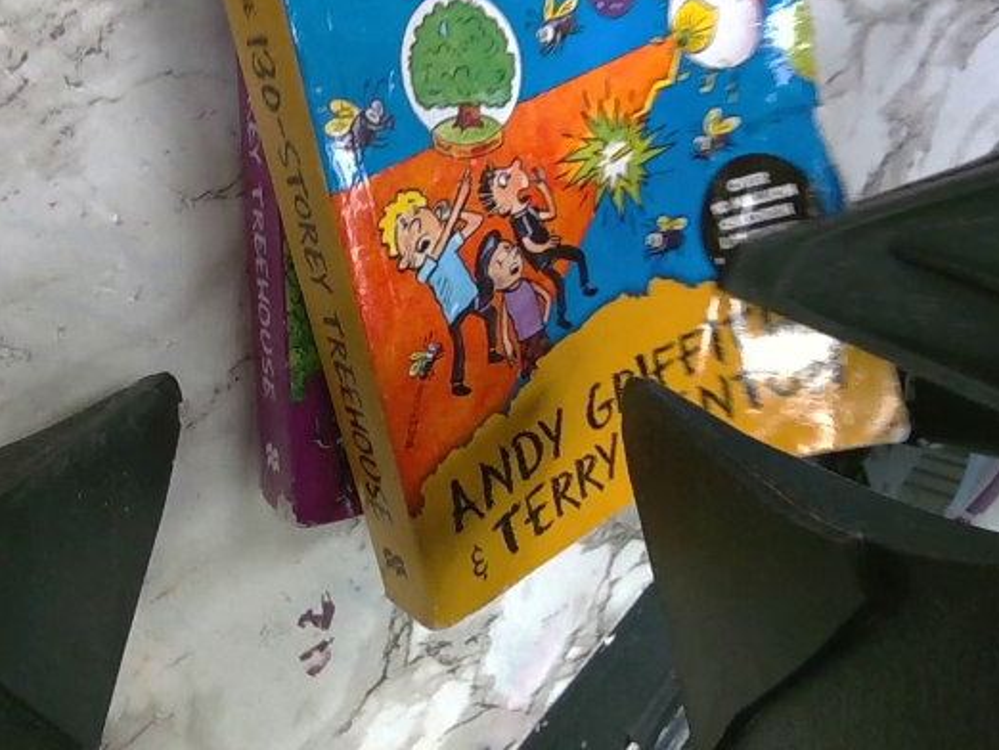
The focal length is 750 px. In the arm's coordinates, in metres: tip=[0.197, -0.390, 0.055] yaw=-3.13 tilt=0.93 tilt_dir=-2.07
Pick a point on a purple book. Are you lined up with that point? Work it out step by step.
Purple book: pixel (305, 473)
Spot straight below the gripper: (399, 394)
Gap right in the picture ≈ -0.013 m
Gap up in the picture ≈ -0.018 m
Picture right, in the arm's axes = (cos(yaw), sin(yaw)) = (cos(-3.13), sin(-3.13)) = (-1.000, -0.012)
Picture up, in the arm's axes = (-sin(yaw), cos(yaw)) = (0.012, -1.000)
Move = gap right × picture right + gap up × picture up = -0.013 × (-1.000, -0.012) + (-0.018) × (0.012, -1.000) = (0.013, 0.018) m
Goal = tip + move = (0.197, -0.390) + (0.013, 0.018) = (0.210, -0.372) m
Length of the move = √(0.013² + 0.018²) = 0.022 m
Lined up (within 0.02 m)? 0.022 ≥ 0.02, so no
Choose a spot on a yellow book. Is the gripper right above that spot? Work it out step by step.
Yellow book: pixel (527, 52)
Spot straight below the gripper: (399, 394)
Gap right in the picture ≈ 0.025 m
Gap up in the picture ≈ 0.068 m
Picture right, in the arm's axes = (cos(yaw), sin(yaw)) = (cos(-3.13), sin(-3.13)) = (-1.000, -0.012)
Picture up, in the arm's axes = (-sin(yaw), cos(yaw)) = (0.012, -1.000)
Move = gap right × picture right + gap up × picture up = 0.025 × (-1.000, -0.012) + 0.068 × (0.012, -1.000) = (-0.024, -0.068) m
Goal = tip + move = (0.197, -0.390) + (-0.024, -0.068) = (0.173, -0.458) m
Length of the move = √((-0.024)² + (-0.068)²) = 0.072 m
Lined up (within 0.02 m)? 0.072 ≥ 0.02, so no
